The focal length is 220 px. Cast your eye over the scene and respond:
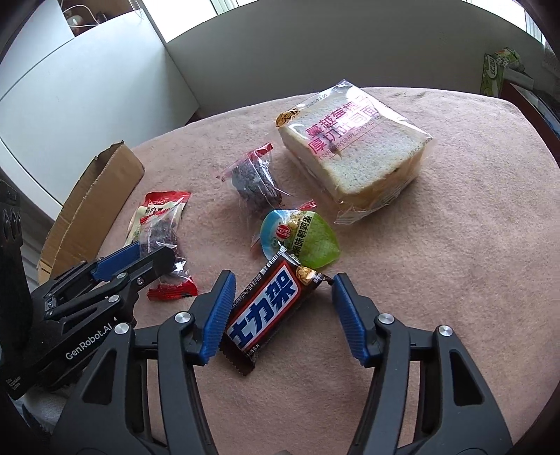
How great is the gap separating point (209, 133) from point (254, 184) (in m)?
0.183

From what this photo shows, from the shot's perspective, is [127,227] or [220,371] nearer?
[220,371]

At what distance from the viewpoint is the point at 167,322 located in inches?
2.68

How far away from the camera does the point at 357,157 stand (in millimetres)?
133

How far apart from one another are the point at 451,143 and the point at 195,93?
33.50 inches

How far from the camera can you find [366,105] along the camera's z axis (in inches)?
5.63

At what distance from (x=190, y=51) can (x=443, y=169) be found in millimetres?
818

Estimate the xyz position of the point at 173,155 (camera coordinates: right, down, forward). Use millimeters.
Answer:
(-159, -97, 282)

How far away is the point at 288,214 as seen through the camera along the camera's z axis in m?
0.139

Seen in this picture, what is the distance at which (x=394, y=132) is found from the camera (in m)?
0.127

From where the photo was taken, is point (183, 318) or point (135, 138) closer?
point (183, 318)

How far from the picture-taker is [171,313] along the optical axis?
5.66 inches

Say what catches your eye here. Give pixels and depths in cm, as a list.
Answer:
- green-blue packet (300, 233): 13.1 cm
- brown chocolate bar (266, 312): 10.4 cm
- bagged bread loaf (352, 149): 13.6 cm

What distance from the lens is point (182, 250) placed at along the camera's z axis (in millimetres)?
175

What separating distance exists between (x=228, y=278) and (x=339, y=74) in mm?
715

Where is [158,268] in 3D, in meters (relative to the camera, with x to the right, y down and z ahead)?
(-0.088, 0.034, 0.135)

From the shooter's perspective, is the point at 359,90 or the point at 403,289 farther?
the point at 359,90

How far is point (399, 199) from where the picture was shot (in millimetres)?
140
